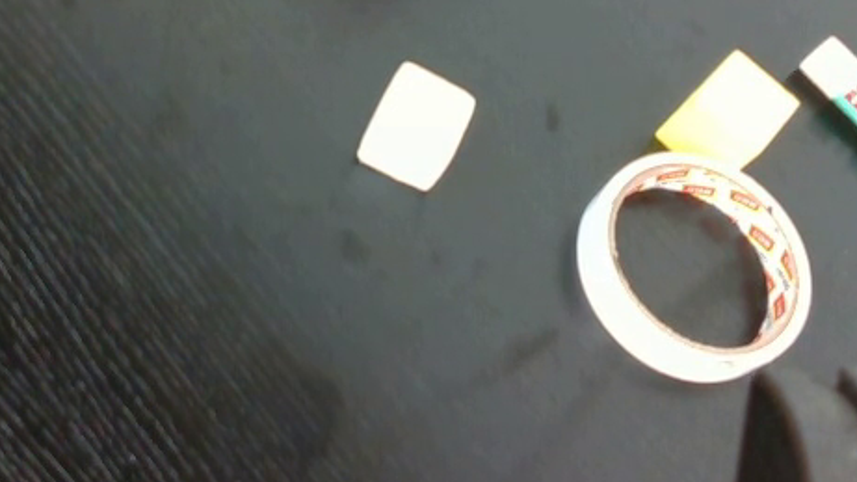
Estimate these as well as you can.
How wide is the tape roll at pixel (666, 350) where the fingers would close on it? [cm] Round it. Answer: 10 centimetres
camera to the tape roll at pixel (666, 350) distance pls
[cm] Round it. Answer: 45 centimetres
